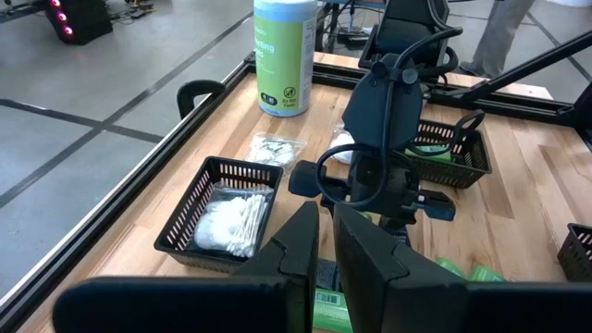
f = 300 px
Is the spot at pixel [457, 144] at less than 0.66m from the camera?
=> yes
Who's closer to the camera, the spot at pixel [41, 218] or the spot at pixel [235, 53]?
=> Of the spot at pixel [235, 53] and the spot at pixel [41, 218], the one nearer the lens is the spot at pixel [41, 218].
Out of the spot at pixel [82, 69] and the spot at pixel [374, 132], which one is the farther away?
=> Of the spot at pixel [82, 69] and the spot at pixel [374, 132], the one farther from the camera is the spot at pixel [82, 69].
is the spot at pixel [236, 23] behind the spot at pixel [41, 295] depth-wise
=> yes
Could you work out the distance between the spot at pixel [457, 144] and the spot at pixel [82, 69], in m?
=> The spot at pixel [457, 144] and the spot at pixel [82, 69] sit about 3.19m from each other.
Please compute the straight-line distance between the spot at pixel [236, 23] and the spot at pixel [41, 295]. (Unit: m)
=> The direct distance between the spot at pixel [236, 23] and the spot at pixel [41, 295] works out to 3.95m.
dist the spot at pixel [374, 132] to the spot at pixel [235, 53], in m?
=> The segment joining the spot at pixel [374, 132] and the spot at pixel [235, 53] has a length of 3.10m.
